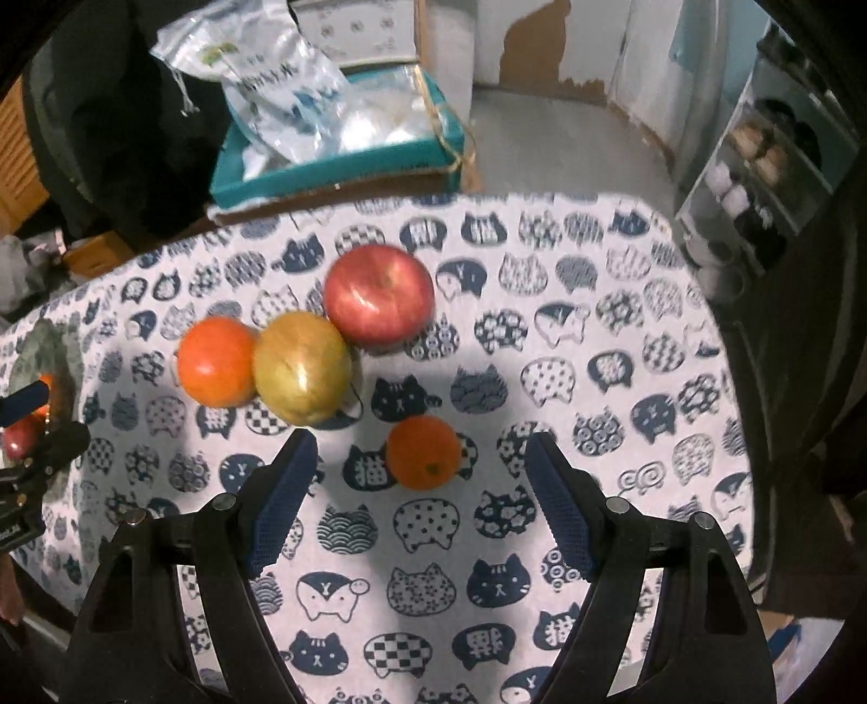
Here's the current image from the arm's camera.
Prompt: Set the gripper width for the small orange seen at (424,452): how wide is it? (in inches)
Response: Roughly 1.8 in.

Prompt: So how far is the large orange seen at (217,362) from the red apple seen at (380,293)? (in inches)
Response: 4.5 in

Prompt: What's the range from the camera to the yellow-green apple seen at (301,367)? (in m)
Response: Its depth is about 0.175 m.

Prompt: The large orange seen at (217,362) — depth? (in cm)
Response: 18.9 cm.

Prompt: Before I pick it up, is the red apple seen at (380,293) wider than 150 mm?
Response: no

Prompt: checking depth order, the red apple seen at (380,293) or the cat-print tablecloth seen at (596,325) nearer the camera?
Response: The red apple, I think.

